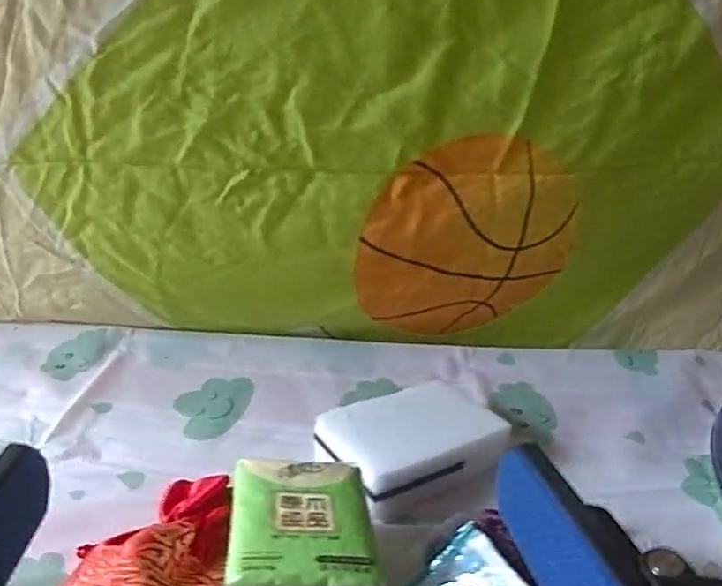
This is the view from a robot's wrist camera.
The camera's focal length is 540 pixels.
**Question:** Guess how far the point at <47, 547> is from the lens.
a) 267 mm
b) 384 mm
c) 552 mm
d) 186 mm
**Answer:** d) 186 mm

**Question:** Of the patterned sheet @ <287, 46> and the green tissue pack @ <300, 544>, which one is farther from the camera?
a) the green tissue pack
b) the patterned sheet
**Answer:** b) the patterned sheet

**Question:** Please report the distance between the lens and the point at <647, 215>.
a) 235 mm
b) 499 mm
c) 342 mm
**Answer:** c) 342 mm

